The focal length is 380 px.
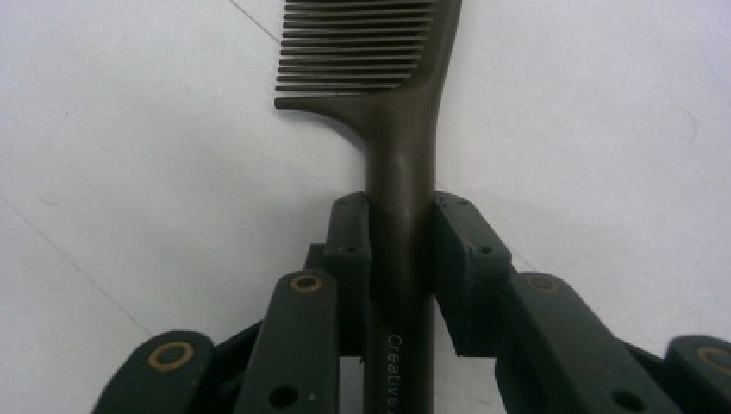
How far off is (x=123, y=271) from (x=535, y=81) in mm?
137

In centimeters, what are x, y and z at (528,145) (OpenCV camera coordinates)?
(4.8, -1.8, 11.0)

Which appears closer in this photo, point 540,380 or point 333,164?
point 540,380

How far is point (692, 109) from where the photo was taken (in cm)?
10.9

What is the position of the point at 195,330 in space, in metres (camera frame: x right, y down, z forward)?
(-0.051, 0.038, 0.113)

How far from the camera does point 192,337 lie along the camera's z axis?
0.060 m

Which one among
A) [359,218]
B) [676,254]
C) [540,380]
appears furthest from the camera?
[676,254]

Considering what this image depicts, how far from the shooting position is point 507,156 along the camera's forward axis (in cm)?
11.0

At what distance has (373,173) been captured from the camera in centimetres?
8.8

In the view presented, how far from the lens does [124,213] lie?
0.373 ft

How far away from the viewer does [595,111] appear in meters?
0.110

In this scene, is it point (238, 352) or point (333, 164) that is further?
point (333, 164)

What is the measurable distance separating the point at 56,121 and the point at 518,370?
0.141m

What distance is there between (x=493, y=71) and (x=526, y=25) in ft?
0.056

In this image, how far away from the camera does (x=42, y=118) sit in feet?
0.374

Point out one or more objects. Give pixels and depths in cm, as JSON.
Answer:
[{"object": "teeth", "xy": [352, 45], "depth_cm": 9.0}]

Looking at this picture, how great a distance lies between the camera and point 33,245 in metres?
0.114
